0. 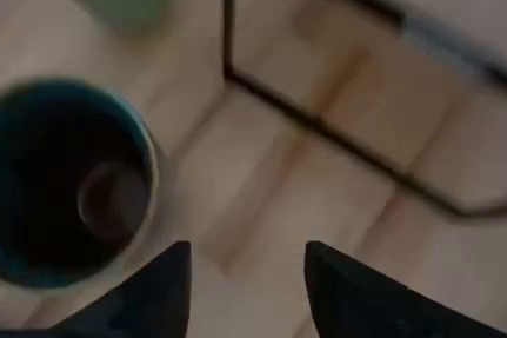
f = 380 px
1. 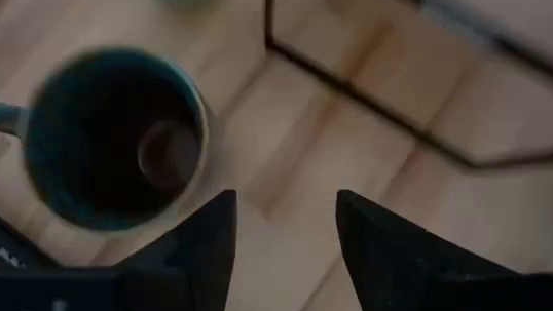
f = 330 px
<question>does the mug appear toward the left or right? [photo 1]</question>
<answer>Left.</answer>
